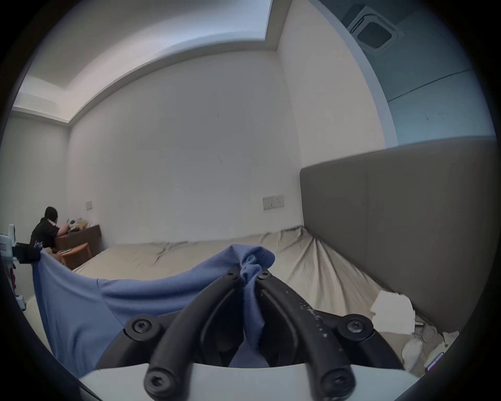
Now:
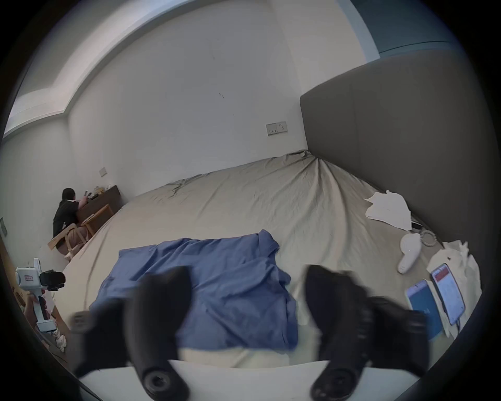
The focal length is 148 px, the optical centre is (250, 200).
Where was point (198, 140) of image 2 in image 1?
[188, 204]
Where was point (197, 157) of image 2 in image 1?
[185, 222]
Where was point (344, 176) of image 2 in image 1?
[345, 269]
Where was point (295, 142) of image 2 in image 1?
[291, 217]
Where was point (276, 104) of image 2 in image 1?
[274, 175]
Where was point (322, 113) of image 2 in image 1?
[325, 193]
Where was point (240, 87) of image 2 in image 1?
[238, 153]
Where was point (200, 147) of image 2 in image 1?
[189, 212]
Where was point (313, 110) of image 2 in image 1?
[314, 187]
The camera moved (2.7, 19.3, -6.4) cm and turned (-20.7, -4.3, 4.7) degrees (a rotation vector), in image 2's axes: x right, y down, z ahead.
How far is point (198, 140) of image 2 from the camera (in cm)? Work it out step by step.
In image 1: (188, 204)
Lens distortion: too large to triangulate
Estimated depth ≈ 121.6 cm
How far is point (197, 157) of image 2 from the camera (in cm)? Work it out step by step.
In image 1: (185, 222)
Lens distortion: too large to triangulate
Estimated depth ≈ 128.7 cm
